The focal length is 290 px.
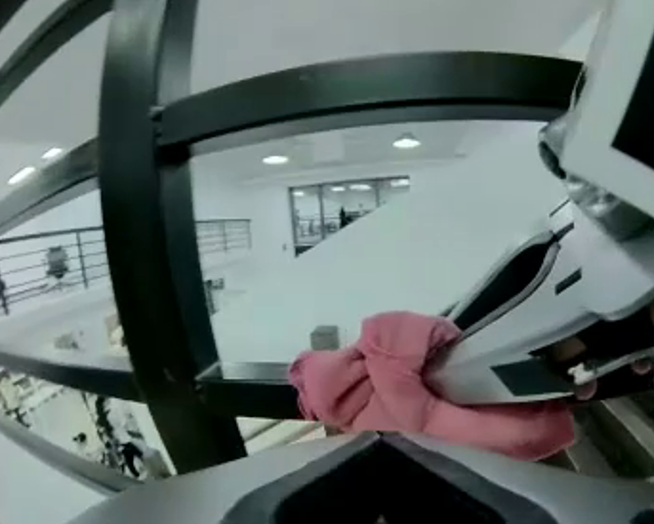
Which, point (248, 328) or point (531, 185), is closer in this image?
point (531, 185)

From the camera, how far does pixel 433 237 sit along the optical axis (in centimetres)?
164.3

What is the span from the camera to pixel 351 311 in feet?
5.994

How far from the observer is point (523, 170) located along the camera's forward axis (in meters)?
1.455

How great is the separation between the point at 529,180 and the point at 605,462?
5.083 ft

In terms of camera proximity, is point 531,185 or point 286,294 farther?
point 286,294

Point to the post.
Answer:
(145, 185)

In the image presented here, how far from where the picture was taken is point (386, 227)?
5.652ft

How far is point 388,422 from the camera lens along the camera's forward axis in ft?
0.427

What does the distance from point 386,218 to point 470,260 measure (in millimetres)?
568

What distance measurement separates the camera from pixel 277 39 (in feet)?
13.254

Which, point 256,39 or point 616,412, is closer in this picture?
point 616,412

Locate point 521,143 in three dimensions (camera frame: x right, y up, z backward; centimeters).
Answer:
(112.9, 74.7, -144.7)

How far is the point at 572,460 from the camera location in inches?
30.47

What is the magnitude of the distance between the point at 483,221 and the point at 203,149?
5.493 ft

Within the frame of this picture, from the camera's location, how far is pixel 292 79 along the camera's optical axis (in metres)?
0.186

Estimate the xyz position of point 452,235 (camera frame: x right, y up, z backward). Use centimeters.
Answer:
(73.8, 17.0, -160.9)

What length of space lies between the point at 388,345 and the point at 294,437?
92.49 inches
